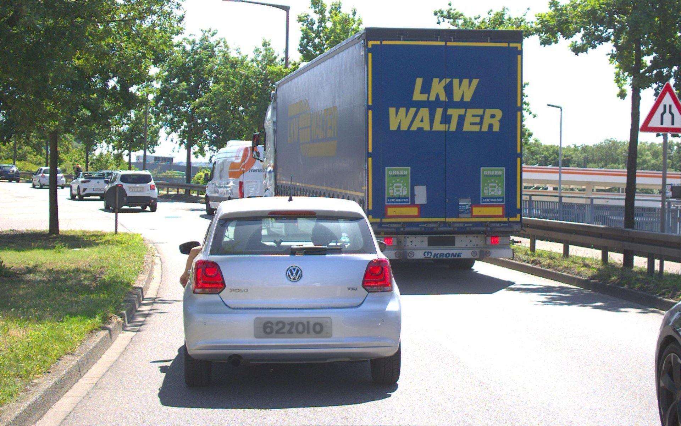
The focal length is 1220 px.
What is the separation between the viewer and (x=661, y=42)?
20845 millimetres

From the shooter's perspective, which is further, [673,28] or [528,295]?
[673,28]

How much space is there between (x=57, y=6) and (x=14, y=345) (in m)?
7.88

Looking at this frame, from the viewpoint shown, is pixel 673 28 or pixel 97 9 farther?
pixel 673 28

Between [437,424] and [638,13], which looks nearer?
[437,424]

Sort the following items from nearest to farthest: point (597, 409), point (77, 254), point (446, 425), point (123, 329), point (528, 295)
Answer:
1. point (446, 425)
2. point (597, 409)
3. point (123, 329)
4. point (528, 295)
5. point (77, 254)

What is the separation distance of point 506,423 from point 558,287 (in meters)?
10.8

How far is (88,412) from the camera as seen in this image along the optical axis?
8286mm

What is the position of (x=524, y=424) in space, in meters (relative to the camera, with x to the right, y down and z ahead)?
(1.21, 1.39, 7.92)

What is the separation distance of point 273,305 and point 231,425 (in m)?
1.11

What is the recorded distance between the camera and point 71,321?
1191 cm

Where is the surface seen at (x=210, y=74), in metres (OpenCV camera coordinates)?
(-6.86, -7.18, 65.33)

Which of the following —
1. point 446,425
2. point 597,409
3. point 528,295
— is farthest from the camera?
point 528,295

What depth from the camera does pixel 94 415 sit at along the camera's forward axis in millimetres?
8235

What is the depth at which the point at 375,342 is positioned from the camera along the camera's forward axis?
28.7ft

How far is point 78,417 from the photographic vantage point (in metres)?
8.15

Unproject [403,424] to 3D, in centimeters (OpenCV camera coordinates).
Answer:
(43, 141, 800)

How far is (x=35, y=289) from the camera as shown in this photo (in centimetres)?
1587

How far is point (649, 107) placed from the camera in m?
19.8

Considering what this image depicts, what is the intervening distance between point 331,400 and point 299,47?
1670 inches

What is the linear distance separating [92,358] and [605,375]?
14.0 feet

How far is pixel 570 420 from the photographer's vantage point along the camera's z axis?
8.29 metres

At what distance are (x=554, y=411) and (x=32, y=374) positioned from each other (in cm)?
373
